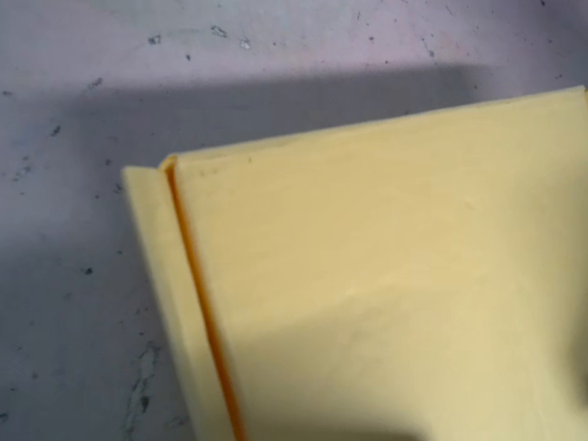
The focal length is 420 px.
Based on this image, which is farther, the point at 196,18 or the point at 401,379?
the point at 196,18

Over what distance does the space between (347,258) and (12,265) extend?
8.3 cm

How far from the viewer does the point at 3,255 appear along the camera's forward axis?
0.357ft

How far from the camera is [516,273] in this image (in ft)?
0.39

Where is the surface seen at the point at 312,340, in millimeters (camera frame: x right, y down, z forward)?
(4, 24, 87)

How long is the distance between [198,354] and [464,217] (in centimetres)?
7.6

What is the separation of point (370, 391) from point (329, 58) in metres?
0.12

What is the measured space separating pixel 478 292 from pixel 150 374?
91 millimetres

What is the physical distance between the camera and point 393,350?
9.5cm

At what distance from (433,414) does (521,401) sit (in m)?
0.03

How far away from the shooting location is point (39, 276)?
111mm

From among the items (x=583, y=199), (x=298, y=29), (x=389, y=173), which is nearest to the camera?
(x=389, y=173)

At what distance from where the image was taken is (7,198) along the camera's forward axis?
0.11m

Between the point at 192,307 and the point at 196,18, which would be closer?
the point at 192,307

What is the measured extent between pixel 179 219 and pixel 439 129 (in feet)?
0.24

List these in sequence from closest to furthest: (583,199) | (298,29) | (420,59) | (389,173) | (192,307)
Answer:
(192,307)
(389,173)
(583,199)
(298,29)
(420,59)

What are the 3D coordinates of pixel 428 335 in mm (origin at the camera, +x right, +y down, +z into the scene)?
(33, 26, 100)

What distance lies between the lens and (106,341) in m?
0.11

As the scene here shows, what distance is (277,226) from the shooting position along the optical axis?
8.8 centimetres

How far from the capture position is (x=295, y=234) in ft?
0.29

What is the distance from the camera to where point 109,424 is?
4.33 inches

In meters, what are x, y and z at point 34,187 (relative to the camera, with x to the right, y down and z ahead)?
(-0.067, -0.008, 0.114)

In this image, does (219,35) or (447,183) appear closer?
(447,183)
